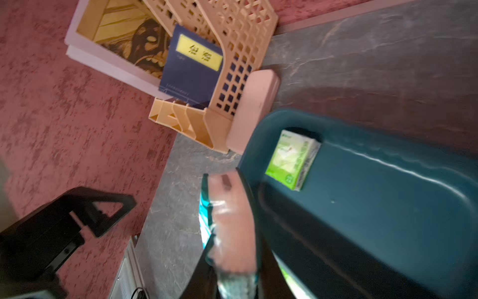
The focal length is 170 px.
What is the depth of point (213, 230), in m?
0.074
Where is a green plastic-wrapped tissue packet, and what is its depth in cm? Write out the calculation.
Location: (296, 150)
Edges: (281, 182), (302, 135)
Span in pixels = sqrt((302 - 281)^2 + (182 - 135)^2) = 51 px
Physical span: about 7.0 cm
Depth = focal length * physical span / span in pixels = 170 * 7.0 / 51 = 23.3 cm
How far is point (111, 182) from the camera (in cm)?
55.8
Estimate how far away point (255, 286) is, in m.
0.064
